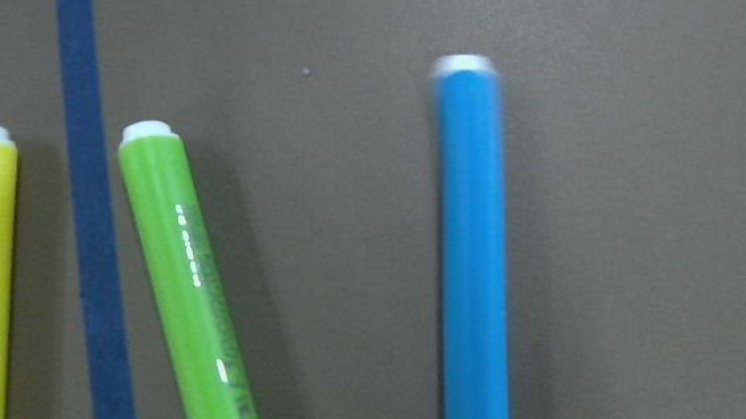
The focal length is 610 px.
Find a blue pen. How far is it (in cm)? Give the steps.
Location: (467, 83)
Edge pixels: (443, 279), (504, 277)
Span in pixels = sqrt((504 - 443)^2 + (279 - 277)^2) = 61 px
Actual span: about 1.5 cm
Depth = focal length * actual span / span in pixels = 610 * 1.5 / 61 = 15.0 cm
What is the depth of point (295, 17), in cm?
17.6
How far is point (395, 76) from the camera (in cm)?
17.3
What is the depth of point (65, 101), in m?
0.170
